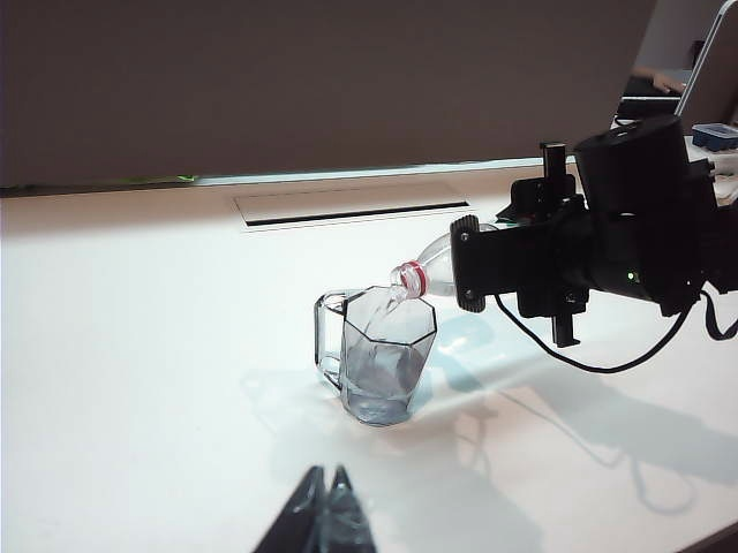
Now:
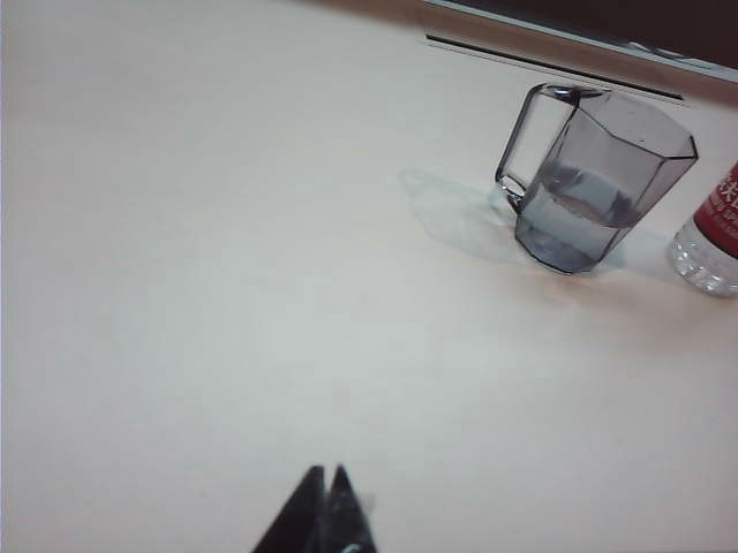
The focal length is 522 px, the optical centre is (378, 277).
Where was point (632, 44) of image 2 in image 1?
[421, 166]
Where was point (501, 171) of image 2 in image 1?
[317, 355]
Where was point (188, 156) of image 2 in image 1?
[52, 440]
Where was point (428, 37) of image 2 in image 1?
[247, 224]
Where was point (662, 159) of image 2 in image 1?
[409, 346]
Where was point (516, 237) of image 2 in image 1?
[344, 407]
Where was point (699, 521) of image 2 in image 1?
out of view
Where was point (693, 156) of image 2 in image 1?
[433, 330]
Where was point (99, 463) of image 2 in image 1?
out of view
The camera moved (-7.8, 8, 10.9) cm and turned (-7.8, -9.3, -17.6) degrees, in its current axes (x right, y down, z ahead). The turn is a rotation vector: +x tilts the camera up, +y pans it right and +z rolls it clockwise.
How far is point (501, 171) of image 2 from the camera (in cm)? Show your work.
In image 1: (317, 355)
Lens distortion: small
With the camera's turn undone = (317, 355) rotated by (7.8, 9.3, 17.6) degrees = (391, 275)
Parallax in x = 391 - 501 = -110 px
Pixels from centre = 391 - 378 = 13 px
Depth = (focal length × move right - pixels from centre × move ahead) / parallax = (522 × (-7.8) - 13 × 10.9) / (-110) = (-4071.6 - 141.7) / (-110) = -4213.3 / (-110) = 38.3 cm
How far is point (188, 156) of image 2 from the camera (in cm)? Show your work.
In image 1: (52, 440)
Lens distortion: small
With the camera's turn undone = (52, 440) rotated by (7.8, 9.3, 17.6) degrees = (144, 273)
Parallax in y = 273 - 156 = 117 px
Pixels from centre = 273 - 277 = -4 px
Depth = (focal length × move down - pixels from centre × move ahead) / parallax = (522 × 8 - (-4) × 10.9) / 117 = (4176 - (-43.6)) / 117 = 4219.6 / 117 = 36.1 cm
